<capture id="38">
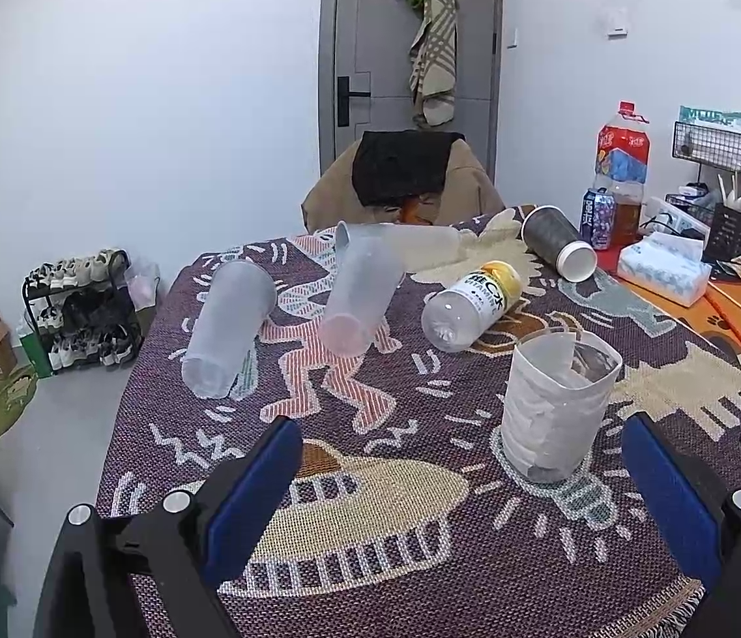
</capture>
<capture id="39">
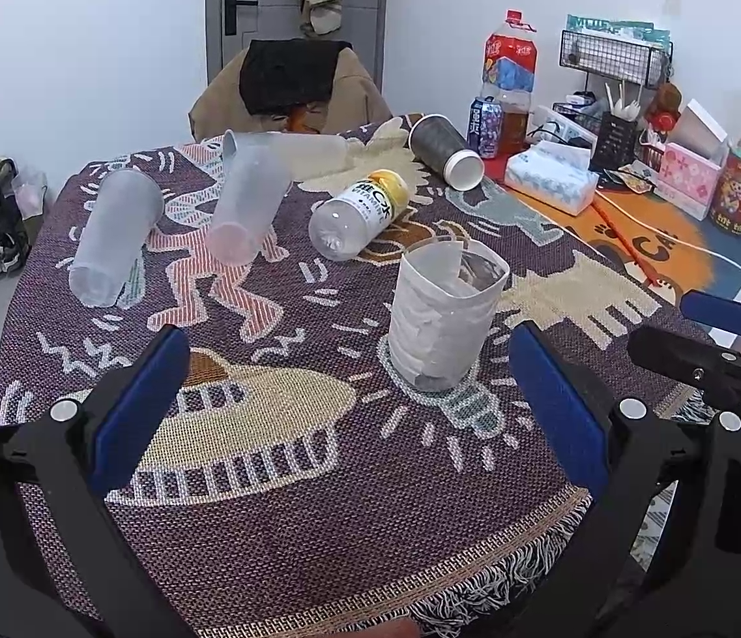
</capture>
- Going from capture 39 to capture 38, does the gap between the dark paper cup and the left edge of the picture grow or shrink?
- grow
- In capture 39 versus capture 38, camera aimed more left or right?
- right
